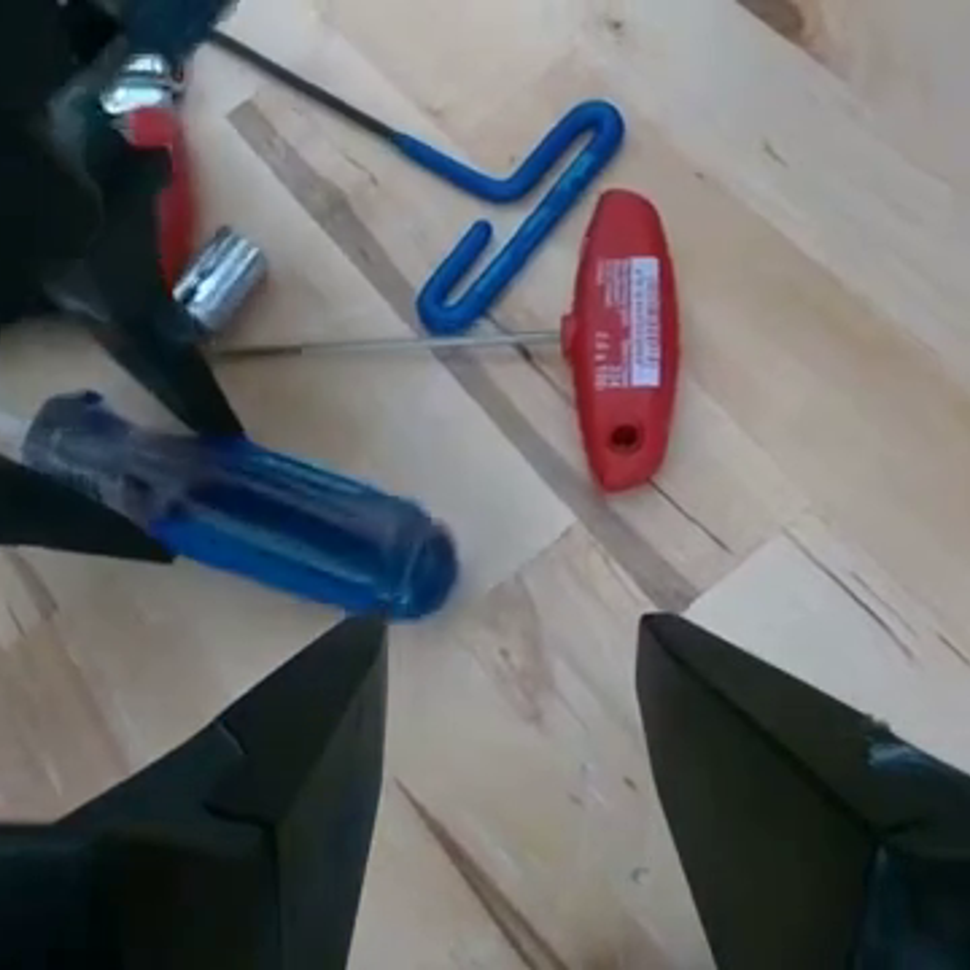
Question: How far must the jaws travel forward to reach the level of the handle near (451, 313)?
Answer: roughly 13.0 centimeters

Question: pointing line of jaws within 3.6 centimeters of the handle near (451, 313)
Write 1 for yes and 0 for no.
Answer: 1

